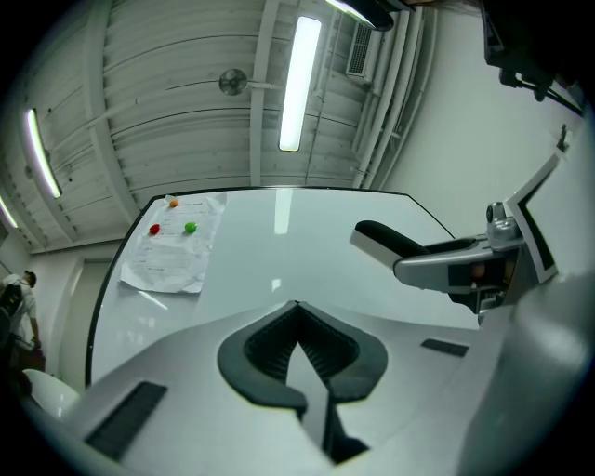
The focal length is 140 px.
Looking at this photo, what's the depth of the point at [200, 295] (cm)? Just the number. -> 18.8
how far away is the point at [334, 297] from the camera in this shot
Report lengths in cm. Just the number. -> 21.9
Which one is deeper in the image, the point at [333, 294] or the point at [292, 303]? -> point at [333, 294]
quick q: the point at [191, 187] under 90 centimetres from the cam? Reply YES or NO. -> NO
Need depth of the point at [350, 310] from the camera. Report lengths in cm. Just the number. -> 20.4
